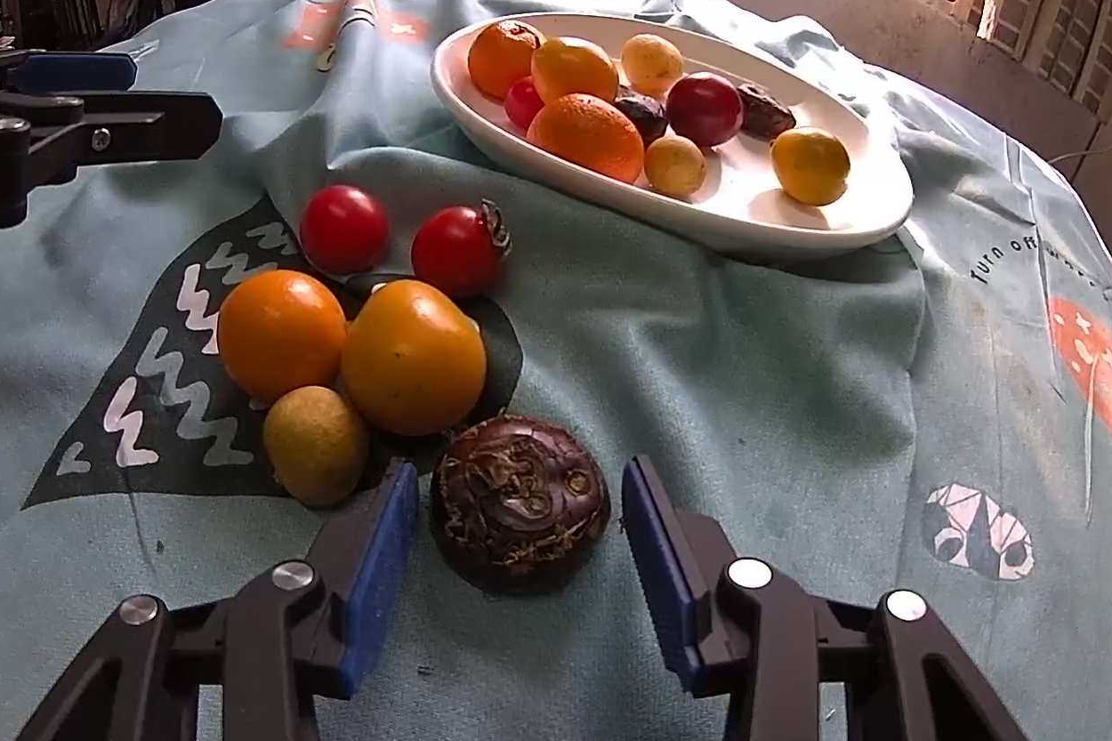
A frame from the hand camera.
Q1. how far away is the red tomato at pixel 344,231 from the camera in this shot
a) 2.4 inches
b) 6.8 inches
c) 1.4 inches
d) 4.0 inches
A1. b

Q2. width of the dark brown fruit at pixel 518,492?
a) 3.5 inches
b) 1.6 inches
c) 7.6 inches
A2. b

